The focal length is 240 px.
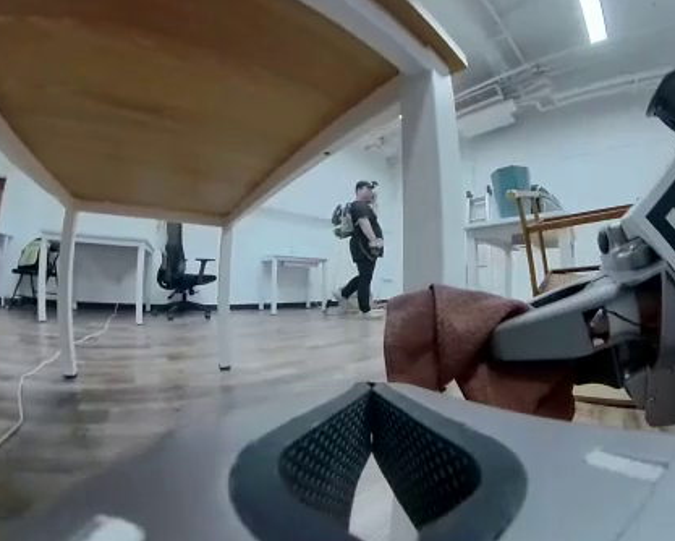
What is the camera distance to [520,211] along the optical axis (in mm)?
640

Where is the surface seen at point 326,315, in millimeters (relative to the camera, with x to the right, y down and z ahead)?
(-147, 560, 3052)

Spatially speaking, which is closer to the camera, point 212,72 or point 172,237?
point 212,72

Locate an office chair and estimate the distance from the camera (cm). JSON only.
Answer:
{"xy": [185, 282], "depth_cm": 237.9}

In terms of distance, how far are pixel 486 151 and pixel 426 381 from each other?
169.98 inches

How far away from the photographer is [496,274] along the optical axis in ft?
10.15

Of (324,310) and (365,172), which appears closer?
(324,310)

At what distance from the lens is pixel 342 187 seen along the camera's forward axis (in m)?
4.12

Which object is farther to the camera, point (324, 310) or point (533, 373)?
point (324, 310)

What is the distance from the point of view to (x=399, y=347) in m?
0.18

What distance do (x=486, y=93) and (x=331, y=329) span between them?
11.739 ft

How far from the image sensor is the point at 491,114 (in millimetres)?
2667

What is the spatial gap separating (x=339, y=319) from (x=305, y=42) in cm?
256.1

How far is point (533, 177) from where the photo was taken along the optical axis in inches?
104.97

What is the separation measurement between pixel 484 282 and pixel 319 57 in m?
3.69

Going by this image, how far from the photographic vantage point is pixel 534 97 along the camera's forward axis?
7.022 feet

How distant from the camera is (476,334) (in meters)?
0.15

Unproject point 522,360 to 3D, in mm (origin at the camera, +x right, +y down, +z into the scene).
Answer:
(127, 65, 137)
